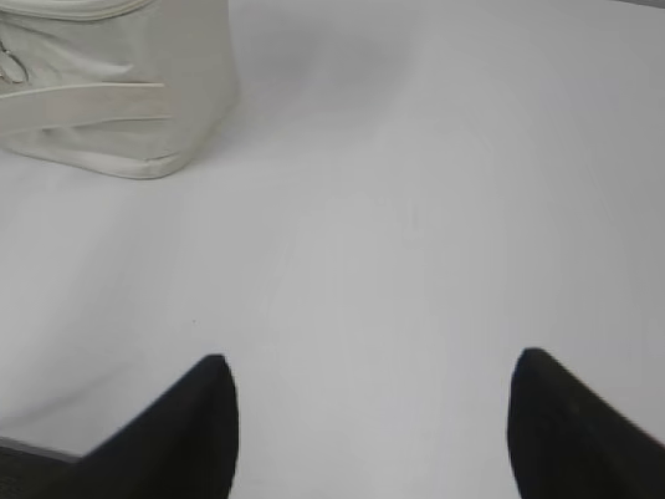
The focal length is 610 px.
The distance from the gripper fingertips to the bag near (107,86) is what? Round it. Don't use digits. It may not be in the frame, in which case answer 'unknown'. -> thirty-three centimetres
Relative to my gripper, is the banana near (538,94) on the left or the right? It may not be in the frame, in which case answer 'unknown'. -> unknown
